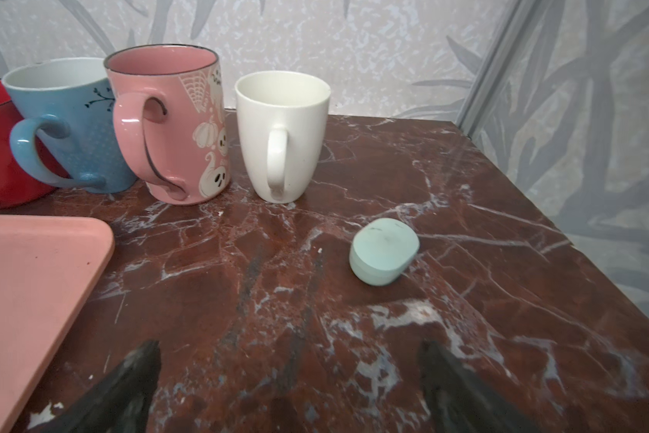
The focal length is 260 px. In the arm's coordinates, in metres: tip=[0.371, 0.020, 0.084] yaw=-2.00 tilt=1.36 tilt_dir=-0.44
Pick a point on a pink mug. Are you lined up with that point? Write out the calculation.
Pink mug: pixel (183, 103)
Spot straight below the gripper: (277, 419)
Gap right in the image ≈ -0.076 m
Gap up in the image ≈ 0.154 m
Image right, in the arm's axes = (cos(yaw), sin(yaw)) = (cos(-2.00), sin(-2.00)) = (-0.416, -0.909)
Image up, in the arm's axes = (-sin(yaw), cos(yaw)) = (0.909, -0.416)
Move = gap right × image right + gap up × image up = -0.076 × (-0.416, -0.909) + 0.154 × (0.909, -0.416) = (0.172, 0.005) m
New position = tip + move = (0.371, 0.020) + (0.172, 0.005) = (0.543, 0.025) m
Length of the move = √(0.172² + 0.005²) = 0.172 m
Lined up (within 0.02 m)? 0.172 ≥ 0.02, so no
